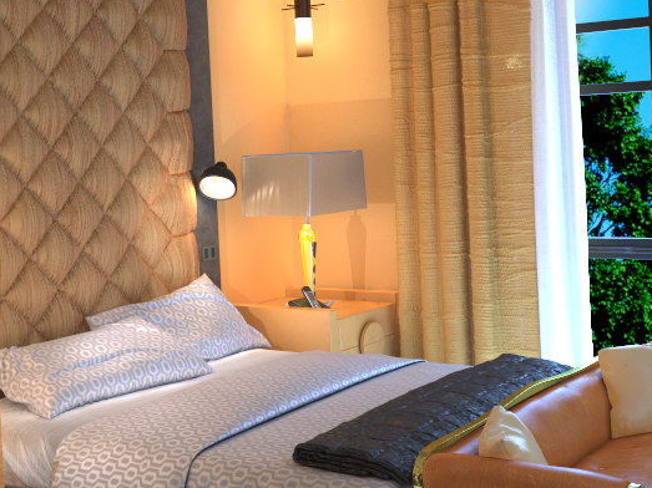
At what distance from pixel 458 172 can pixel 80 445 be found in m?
2.40

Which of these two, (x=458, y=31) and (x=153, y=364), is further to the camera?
(x=458, y=31)

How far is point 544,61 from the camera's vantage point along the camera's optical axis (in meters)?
5.04

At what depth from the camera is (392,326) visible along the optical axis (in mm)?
5674

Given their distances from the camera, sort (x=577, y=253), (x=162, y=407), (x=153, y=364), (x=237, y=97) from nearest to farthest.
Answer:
(x=162, y=407), (x=153, y=364), (x=577, y=253), (x=237, y=97)

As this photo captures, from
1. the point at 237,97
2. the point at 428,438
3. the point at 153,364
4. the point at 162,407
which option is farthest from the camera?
the point at 237,97

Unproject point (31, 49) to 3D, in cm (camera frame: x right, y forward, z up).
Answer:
(-120, 446, 80)

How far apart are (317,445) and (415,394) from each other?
628 millimetres

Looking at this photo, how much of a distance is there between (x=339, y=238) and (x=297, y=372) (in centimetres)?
184

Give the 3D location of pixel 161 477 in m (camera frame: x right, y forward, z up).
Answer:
(-0.51, 3.45, -0.72)

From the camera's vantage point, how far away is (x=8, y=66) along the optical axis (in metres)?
4.36

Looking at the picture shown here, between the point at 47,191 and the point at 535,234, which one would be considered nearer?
the point at 47,191

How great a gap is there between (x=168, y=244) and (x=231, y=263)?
558 mm

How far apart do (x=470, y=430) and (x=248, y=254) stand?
8.73 ft

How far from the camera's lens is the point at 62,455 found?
12.1ft

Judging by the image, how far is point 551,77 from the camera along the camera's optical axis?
16.7 ft

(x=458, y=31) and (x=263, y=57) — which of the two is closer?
(x=458, y=31)

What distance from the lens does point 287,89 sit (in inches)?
238

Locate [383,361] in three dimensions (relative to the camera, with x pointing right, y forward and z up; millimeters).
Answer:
(232, 4535, -476)

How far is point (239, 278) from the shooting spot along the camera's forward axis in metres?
5.75

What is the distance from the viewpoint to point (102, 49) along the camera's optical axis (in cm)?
476

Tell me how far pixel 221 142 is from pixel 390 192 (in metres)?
0.92

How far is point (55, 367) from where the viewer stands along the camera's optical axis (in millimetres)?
4199
